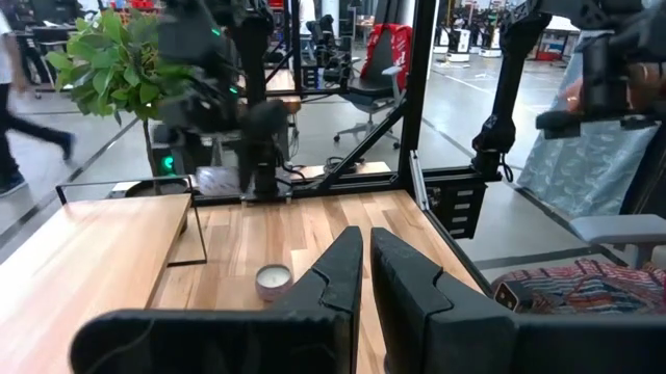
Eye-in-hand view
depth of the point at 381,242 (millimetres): 92
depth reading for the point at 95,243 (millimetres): 453
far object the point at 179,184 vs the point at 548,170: point at 548,170
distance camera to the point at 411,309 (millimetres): 66
